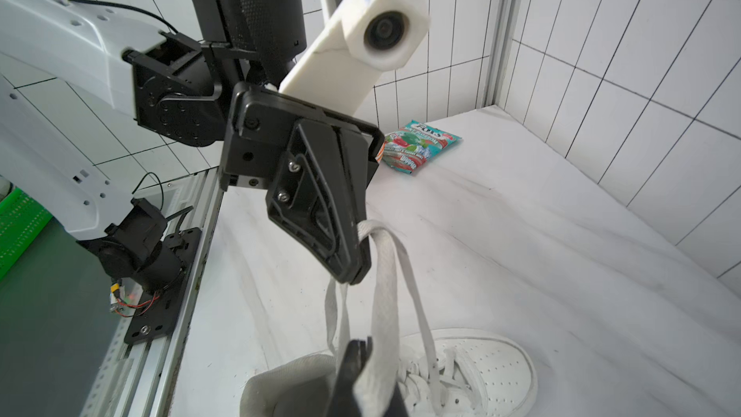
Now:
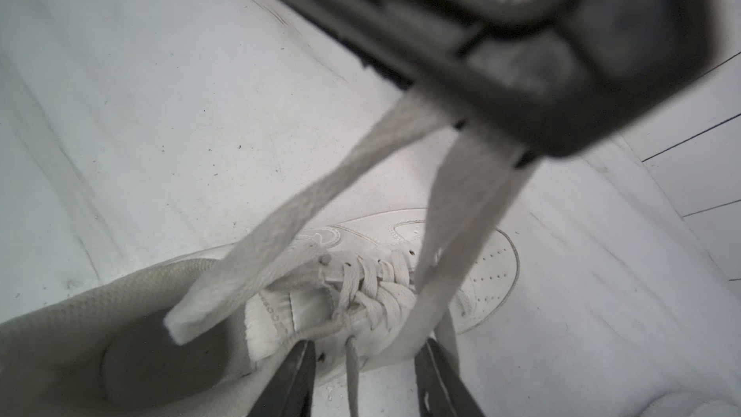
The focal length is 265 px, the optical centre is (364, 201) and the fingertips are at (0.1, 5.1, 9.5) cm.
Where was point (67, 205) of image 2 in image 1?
[257, 325]
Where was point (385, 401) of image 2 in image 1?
out of view
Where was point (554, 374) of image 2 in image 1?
out of view
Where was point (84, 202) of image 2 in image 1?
[264, 323]
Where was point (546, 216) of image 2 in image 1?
[588, 335]
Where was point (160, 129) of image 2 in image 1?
[300, 279]
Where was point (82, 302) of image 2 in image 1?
[267, 376]
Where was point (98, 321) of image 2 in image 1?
[274, 387]
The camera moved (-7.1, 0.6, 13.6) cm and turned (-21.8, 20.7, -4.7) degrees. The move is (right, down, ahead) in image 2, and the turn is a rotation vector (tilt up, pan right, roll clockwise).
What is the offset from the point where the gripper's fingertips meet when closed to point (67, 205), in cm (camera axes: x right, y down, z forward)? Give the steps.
In image 1: (257, 325)
Lens distortion: small
Without the rotation = (257, 325) rotated by (21.8, -20.7, 4.7) degrees = (132, 216)
Shift in x = 132 - 67 = 65 px
Pixels from centre = 132 - 364 = -232 px
Depth = (focal length * move right - pixels from centre * move ahead) / shift = (265 * (-7.1) - (-232) * 13.6) / 65 = (-1881.5 - (-3155.2)) / 65 = 1273.7 / 65 = 19.6 cm
Right of the camera = (x - centre x) * depth / focal length = (67 - 364) * 19.6 / 265 = -22.0 cm
Down from the camera = (y - centre y) * depth / focal length = (205 - 201) * 19.6 / 265 = 0.3 cm
From the fingertips = (right, down, depth) - fingertips = (-22.0, 0.3, 19.6) - (0.1, 5.1, 9.5) = (-22.1, -4.8, 10.1) cm
Between the fingers? no
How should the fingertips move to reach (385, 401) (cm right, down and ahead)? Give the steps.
In image 1: out of view, so can't triangulate
Estimated depth ~ 19.1 cm
Right of the camera ~ 1.5 cm
Down from the camera ~ 13.5 cm
From the fingertips = (right, down, depth) - fingertips = (1.5, 13.5, 19.1) - (0.1, 5.1, 9.5) = (1.4, 8.4, 9.6) cm
Between the fingers? no
